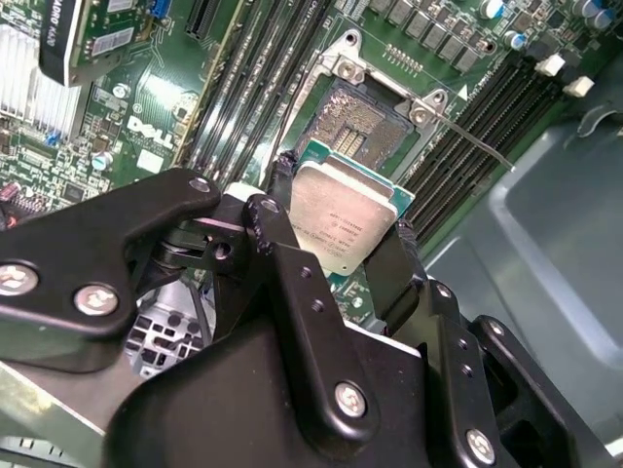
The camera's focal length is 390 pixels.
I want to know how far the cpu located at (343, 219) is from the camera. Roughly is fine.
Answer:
15cm
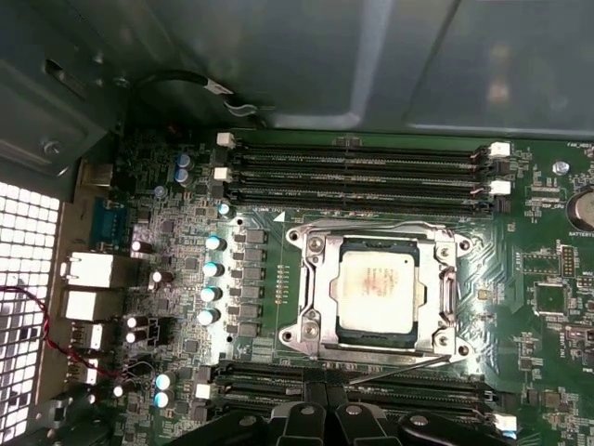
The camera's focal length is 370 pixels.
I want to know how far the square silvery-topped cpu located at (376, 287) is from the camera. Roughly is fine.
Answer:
19cm
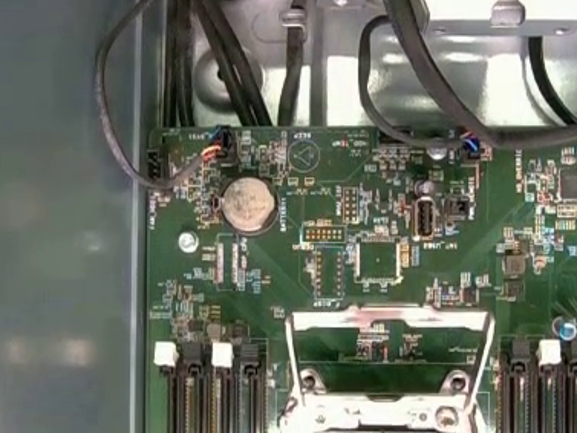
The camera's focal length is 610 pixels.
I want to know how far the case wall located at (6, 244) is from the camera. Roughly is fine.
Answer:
15cm
